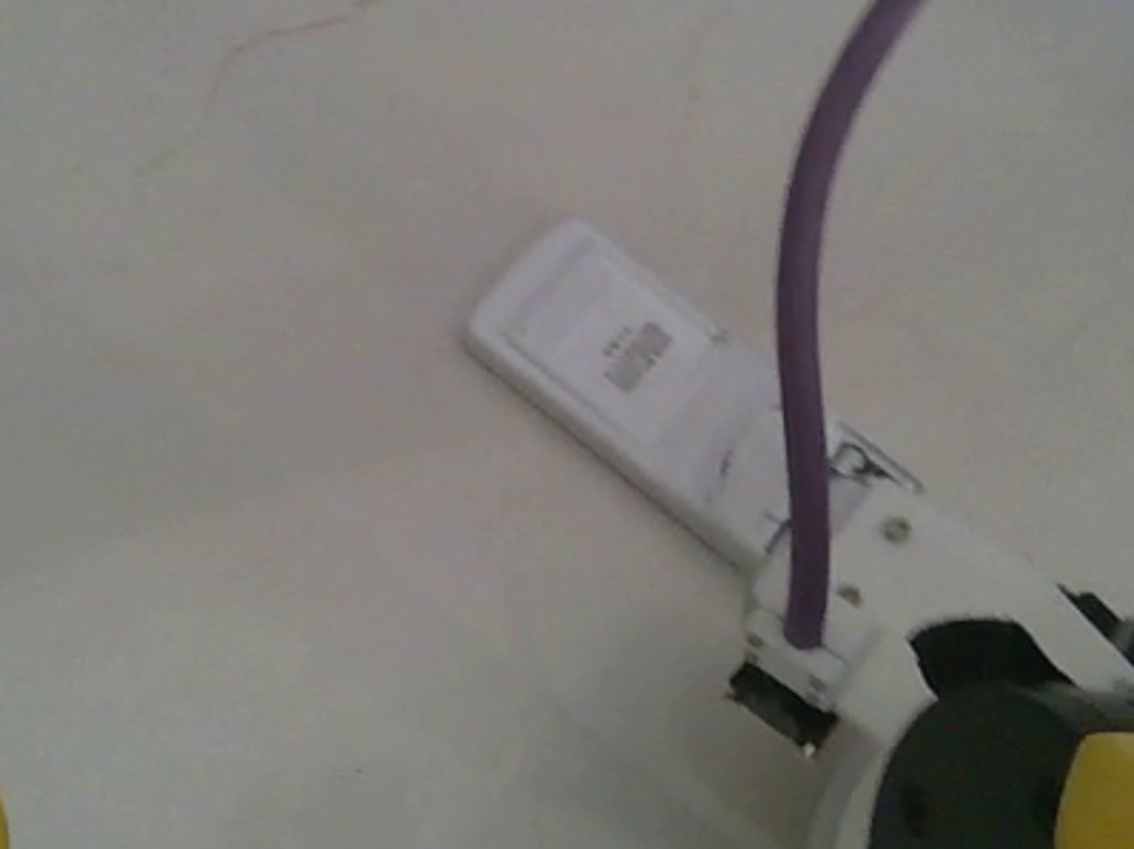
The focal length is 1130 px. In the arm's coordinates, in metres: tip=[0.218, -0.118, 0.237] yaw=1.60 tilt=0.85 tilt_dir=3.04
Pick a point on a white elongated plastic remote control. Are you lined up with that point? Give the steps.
White elongated plastic remote control: at (611, 349)
Going straight down, the gripper lands at: (406, 828)
Error right in the picture ≈ 0.058 m
Error up in the picture ≈ 0.135 m
Picture right, in the arm's axes = (cos(yaw), sin(yaw)) = (cos(1.60), sin(1.60)) = (-0.029, 1.000)
Picture up, in the arm's axes = (-sin(yaw), cos(yaw)) = (-1.000, -0.029)
Move = error right × picture right + error up × picture up = 0.058 × (-0.029, 1.000) + 0.135 × (-1.000, -0.029) = (-0.137, 0.054) m
Goal = tip + move = (0.218, -0.118) + (-0.137, 0.054) = (0.081, -0.064) m
Distance to move = √((-0.137)² + 0.054²) = 0.147 m
Lined up (within 0.02 m)? 0.147 ≥ 0.02, so no
